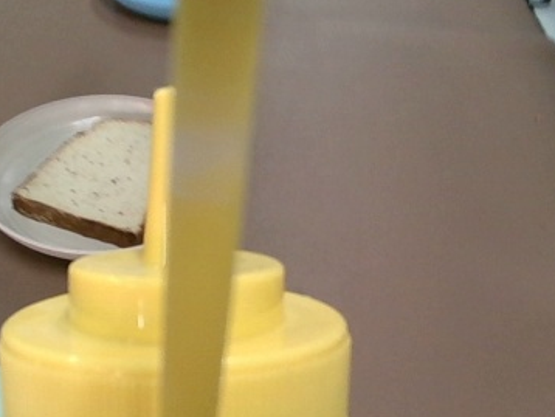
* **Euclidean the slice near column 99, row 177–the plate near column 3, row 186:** 7.3 centimetres
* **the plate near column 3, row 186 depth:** 44.8 centimetres
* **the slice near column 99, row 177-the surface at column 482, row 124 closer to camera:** the slice near column 99, row 177
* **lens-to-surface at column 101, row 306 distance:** 9.0 centimetres
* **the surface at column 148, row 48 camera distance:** 66.3 centimetres
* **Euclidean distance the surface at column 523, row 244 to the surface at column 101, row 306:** 46.2 centimetres
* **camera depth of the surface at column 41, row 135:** 49.7 centimetres
